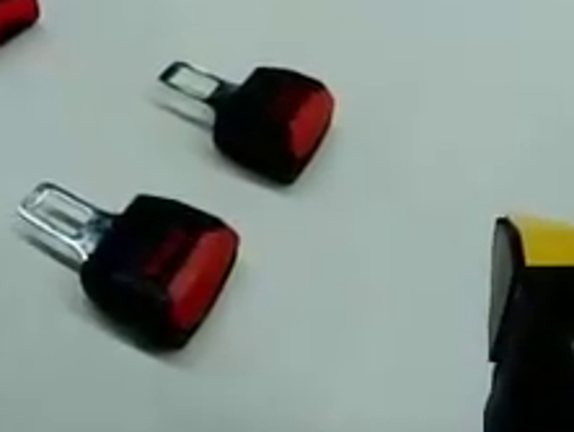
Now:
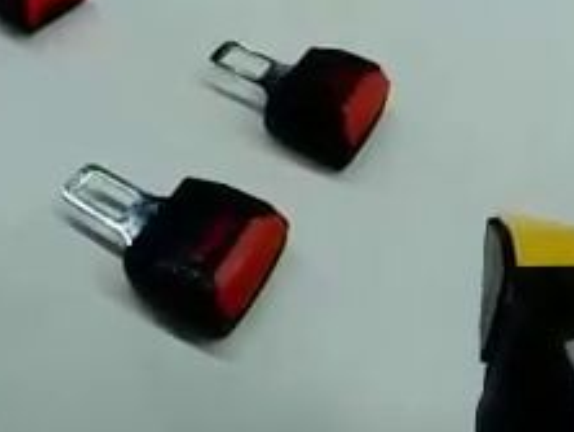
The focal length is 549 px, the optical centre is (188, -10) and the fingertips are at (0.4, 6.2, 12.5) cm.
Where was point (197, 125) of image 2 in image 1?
[148, 143]
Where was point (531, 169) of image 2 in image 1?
[481, 174]
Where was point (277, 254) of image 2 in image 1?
[229, 268]
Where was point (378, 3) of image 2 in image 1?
[324, 21]
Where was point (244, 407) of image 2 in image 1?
[203, 417]
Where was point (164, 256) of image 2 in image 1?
[120, 270]
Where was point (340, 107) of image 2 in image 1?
[286, 124]
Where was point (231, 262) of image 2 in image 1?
[184, 276]
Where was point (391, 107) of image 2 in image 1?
[337, 123]
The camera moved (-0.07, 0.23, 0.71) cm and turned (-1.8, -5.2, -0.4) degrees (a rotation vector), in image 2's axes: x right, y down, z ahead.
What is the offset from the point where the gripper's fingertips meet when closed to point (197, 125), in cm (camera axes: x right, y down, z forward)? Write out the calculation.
Same point in image 1: (148, 143)
Lens distortion: small
With the camera's turn undone = (148, 143) rotated by (1.8, 5.2, 0.4) degrees = (197, 124)
Shift in y = 124 − 125 = -1 px, too small to triangulate
Estimated depth ≈ 26.3 cm
Right of the camera = (x − centre x) × depth / focal length = (197 − 188) × 26.3 / 549 = 0.4 cm
Down from the camera = (y − centre y) × depth / focal length = (125 − (-10)) × 26.3 / 549 = 6.5 cm
From the fingertips = (right, down, depth) − fingertips = (0.4, 6.5, 26.3) − (0.4, 6.2, 12.5) = (0.0, 0.3, 13.8) cm
Between the fingers? no
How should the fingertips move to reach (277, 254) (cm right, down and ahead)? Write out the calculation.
Same point in image 1: (229, 268)
Lens distortion: too large to triangulate
Estimated depth ≈ 19.0 cm
Right of the camera ≈ 3.4 cm
Down from the camera ≈ 10.1 cm
From the fingertips = (right, down, depth) − fingertips = (3.4, 10.1, 19.0) − (0.4, 6.2, 12.5) = (3.0, 3.9, 6.5) cm
Between the fingers? no
